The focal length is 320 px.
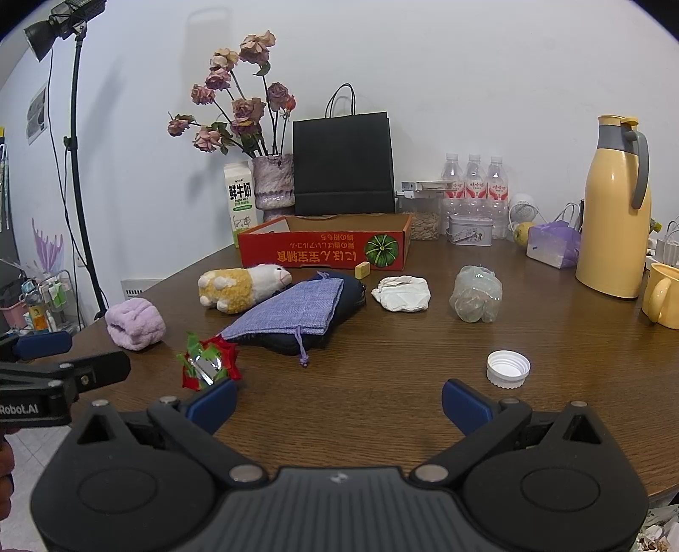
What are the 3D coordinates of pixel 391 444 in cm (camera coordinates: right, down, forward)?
(3.5, 9.6, 20.3)

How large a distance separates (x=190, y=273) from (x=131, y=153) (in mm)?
812

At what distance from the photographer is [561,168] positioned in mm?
668

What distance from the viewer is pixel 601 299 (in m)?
0.383

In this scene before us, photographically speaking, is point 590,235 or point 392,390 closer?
point 392,390

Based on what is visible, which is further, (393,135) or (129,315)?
(393,135)

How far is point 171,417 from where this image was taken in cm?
7.4

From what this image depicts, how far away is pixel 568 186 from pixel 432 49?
54.2cm

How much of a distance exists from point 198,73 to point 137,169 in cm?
45.4

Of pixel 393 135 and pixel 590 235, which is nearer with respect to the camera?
pixel 590 235

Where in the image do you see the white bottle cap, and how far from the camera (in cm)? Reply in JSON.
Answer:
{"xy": [507, 368], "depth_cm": 24.1}

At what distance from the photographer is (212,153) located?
89.6cm

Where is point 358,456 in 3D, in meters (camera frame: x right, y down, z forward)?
(0.012, 0.101, 0.196)

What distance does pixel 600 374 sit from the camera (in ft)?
0.762

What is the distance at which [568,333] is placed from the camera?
30.9 centimetres

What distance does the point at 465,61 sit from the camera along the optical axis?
24.25 inches

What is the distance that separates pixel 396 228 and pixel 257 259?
1.098 ft

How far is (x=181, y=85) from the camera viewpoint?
31.72 inches
